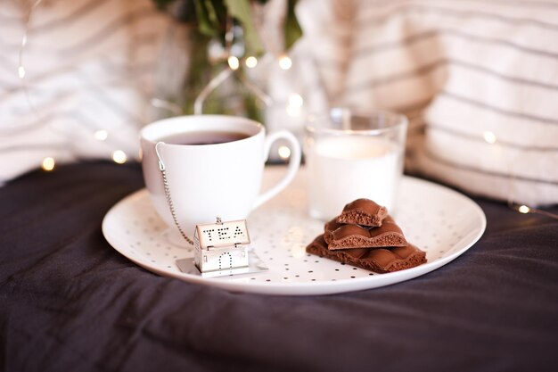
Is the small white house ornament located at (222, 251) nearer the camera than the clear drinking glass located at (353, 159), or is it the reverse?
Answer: the small white house ornament
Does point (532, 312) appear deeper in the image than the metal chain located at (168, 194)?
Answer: nope
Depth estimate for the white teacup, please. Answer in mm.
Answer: about 590 millimetres
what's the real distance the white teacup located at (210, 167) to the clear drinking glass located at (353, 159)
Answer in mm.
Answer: about 124 millimetres
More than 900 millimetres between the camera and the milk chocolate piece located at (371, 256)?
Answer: nope
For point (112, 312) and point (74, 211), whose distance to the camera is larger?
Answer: point (74, 211)
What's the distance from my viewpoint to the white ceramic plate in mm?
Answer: about 652 millimetres
